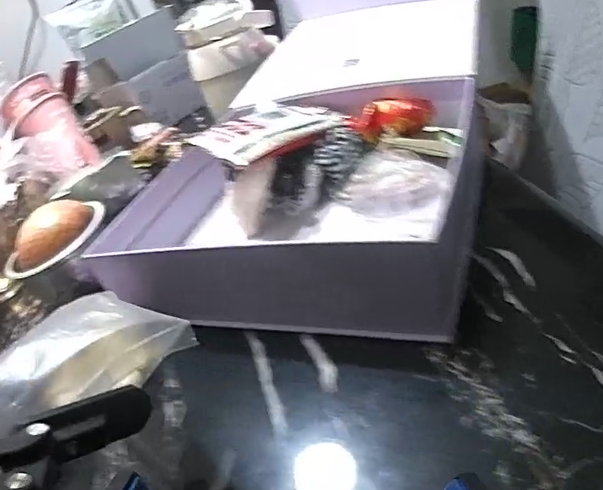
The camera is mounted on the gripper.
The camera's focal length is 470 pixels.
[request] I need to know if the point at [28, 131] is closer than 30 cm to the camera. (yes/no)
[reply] No.
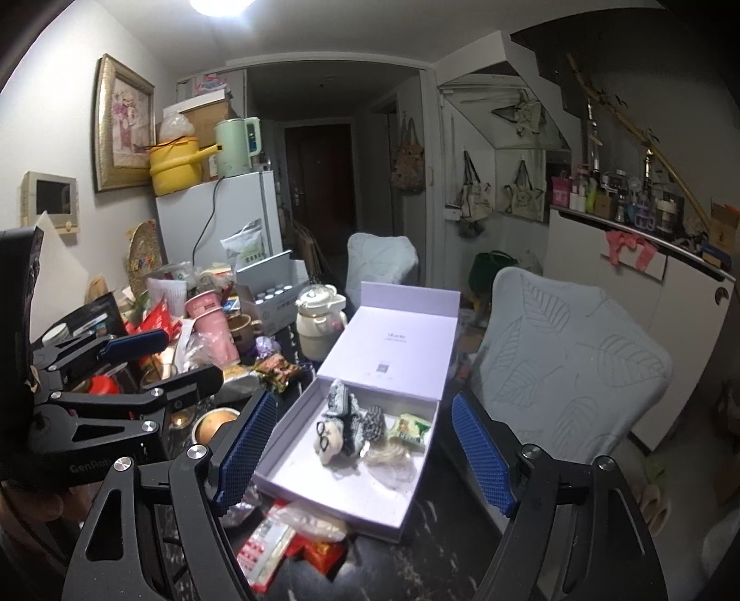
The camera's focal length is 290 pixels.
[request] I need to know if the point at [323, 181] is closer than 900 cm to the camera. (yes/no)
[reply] Yes.
